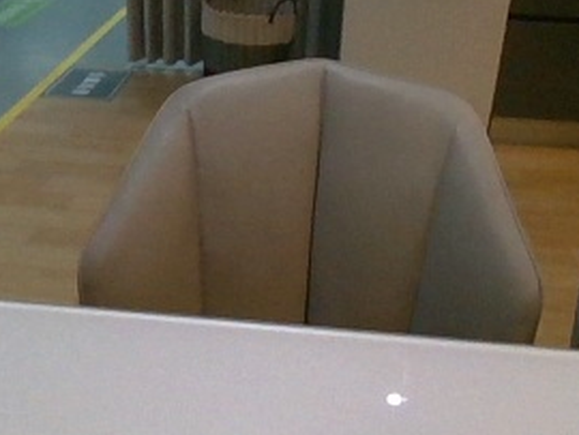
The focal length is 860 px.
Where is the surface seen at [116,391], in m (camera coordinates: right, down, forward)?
(-0.141, 0.142, 0.687)

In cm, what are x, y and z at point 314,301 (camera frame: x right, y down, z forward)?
(2.7, 9.4, 95.2)

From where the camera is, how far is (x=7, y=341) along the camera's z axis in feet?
2.459

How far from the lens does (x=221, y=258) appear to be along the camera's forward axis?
0.932 meters

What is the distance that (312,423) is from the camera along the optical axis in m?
0.659

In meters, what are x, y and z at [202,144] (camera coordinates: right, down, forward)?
(-0.092, -0.075, 0.909)

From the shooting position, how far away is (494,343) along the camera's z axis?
0.785m

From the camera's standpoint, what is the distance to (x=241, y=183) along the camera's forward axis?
36.00 inches

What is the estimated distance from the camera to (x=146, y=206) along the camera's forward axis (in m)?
0.882

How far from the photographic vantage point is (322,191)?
3.040ft

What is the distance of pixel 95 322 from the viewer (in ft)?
2.596

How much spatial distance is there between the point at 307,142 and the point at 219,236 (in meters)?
0.138

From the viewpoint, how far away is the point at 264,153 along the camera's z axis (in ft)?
2.998
